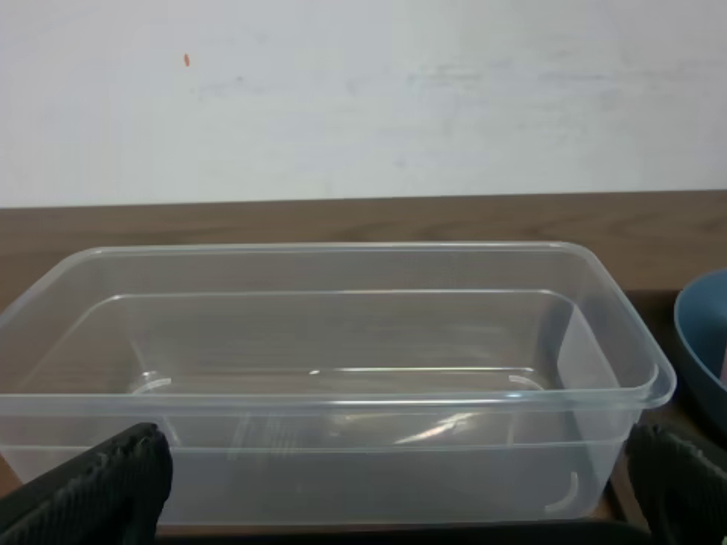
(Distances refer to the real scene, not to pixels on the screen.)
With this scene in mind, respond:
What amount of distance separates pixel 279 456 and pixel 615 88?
0.539 meters

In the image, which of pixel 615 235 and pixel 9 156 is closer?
pixel 615 235

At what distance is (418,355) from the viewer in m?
0.341

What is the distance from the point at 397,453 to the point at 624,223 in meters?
0.436

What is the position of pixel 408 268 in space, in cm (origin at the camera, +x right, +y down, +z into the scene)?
(2.9, -0.2, 31.0)

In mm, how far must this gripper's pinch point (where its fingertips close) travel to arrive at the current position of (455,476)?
145

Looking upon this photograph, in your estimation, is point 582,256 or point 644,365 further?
point 582,256

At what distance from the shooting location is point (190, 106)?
56.9cm

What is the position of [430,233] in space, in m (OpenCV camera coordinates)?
(0.073, -0.041, 0.526)

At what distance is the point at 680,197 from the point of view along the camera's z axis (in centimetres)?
57.6

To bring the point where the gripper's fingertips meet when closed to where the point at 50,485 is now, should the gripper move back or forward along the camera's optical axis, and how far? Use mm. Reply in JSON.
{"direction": "back", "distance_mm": 25}

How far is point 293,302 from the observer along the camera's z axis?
32.6cm

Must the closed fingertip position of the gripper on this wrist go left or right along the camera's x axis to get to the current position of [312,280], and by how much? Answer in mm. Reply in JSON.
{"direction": "left", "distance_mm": 37}

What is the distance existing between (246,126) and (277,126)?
0.036 metres

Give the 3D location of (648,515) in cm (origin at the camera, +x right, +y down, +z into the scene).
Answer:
(5.0, 4.3, 8.3)

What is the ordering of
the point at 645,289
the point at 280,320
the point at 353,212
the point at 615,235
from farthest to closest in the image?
the point at 353,212 → the point at 615,235 → the point at 645,289 → the point at 280,320

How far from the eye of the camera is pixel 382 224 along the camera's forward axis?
551mm

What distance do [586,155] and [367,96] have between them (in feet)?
0.899

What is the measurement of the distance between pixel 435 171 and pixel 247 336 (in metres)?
0.350

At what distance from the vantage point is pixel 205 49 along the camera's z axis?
53.6 cm

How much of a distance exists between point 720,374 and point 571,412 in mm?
185

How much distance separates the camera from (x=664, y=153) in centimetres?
57.5

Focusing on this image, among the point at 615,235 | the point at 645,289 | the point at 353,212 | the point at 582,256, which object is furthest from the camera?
the point at 353,212

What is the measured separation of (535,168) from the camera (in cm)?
59.2

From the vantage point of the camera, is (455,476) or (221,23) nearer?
(455,476)

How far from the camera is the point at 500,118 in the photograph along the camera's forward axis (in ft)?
1.844

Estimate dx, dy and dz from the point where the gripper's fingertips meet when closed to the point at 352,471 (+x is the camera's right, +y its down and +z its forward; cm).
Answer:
(-1.0, 5.7, 13.0)
